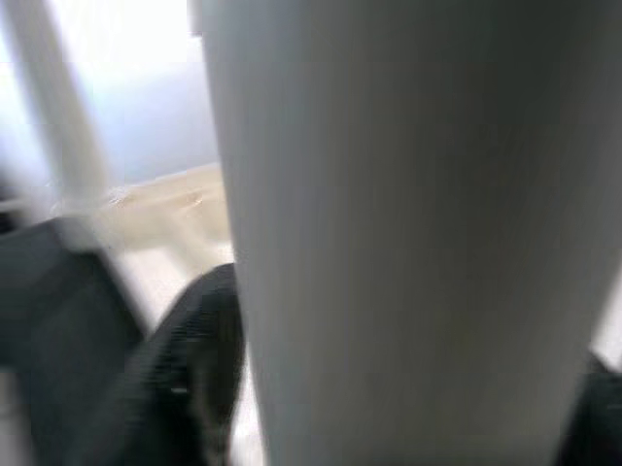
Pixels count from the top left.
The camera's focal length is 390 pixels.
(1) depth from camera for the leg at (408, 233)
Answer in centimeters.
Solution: I'd estimate 5.5 centimeters.
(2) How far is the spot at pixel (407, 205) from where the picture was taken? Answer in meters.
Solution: It's roughly 0.053 meters from the lens.
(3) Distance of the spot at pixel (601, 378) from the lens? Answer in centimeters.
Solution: 6.3 centimeters.
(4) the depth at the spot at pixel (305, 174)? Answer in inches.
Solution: About 2.2 inches.
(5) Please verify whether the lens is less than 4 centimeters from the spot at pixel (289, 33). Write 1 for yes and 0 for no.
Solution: 0
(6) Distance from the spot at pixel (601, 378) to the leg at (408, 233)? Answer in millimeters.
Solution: approx 42 millimeters
